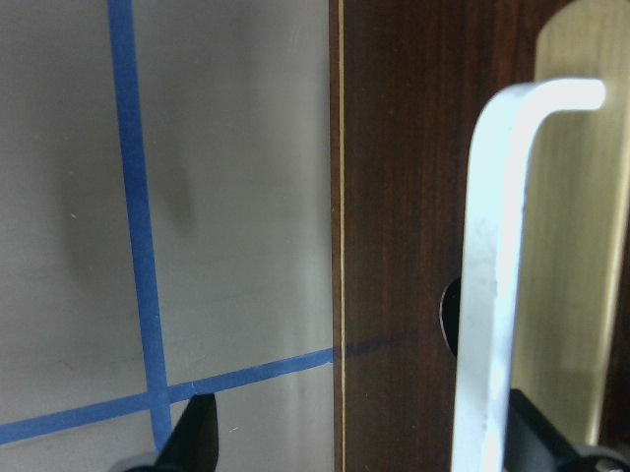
| camera-nearest of the point at x=159, y=421 and the white handle seen at x=492, y=276 | the white handle seen at x=492, y=276 |
| distance camera to the point at x=169, y=284 | 23.3 cm |
| estimated depth of the point at x=278, y=226 | 25.4 cm |
| the white handle seen at x=492, y=276 to the point at x=366, y=339 dist | 14.2 cm |
| range offset the point at x=366, y=339 behind the point at x=29, y=57 | 5.7 cm |
